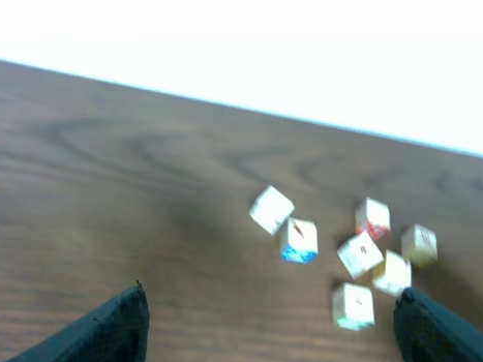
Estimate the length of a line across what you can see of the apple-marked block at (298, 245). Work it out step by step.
Physical size ≈ 4.4 cm
Edge pixels: (298, 219), (298, 262)
Apparent size = 262 - 219 = 43 px
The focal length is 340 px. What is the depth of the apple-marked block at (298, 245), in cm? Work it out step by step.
Distance = focal length · physical size / apparent size = 340 · 4.4 / 43 = 34.8 cm
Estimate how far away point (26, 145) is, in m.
0.330
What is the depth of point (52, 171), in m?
0.324
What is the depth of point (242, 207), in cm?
37.6
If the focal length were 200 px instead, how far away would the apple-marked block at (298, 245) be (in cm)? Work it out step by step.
Distance = focal length · physical size / apparent size = 200 · 4.4 / 43 = 20.5 cm
